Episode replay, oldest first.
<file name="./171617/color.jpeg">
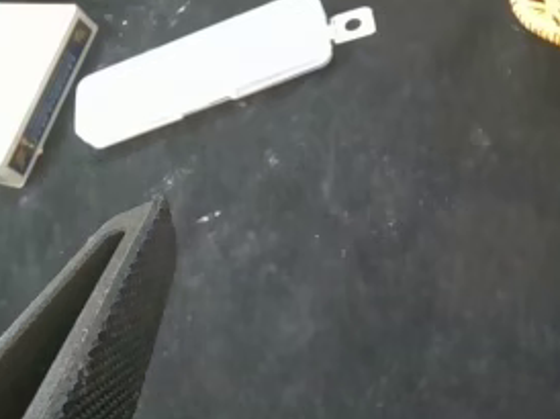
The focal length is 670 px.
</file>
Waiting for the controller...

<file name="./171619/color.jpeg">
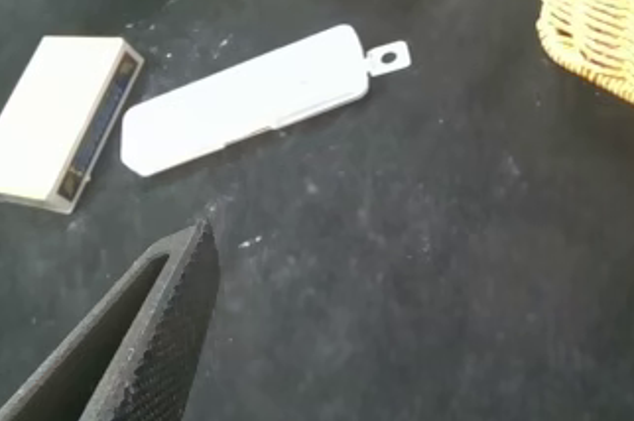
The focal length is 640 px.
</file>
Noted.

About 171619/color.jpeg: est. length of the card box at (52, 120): 9.9 cm
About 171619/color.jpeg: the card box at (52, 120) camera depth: 33.1 cm
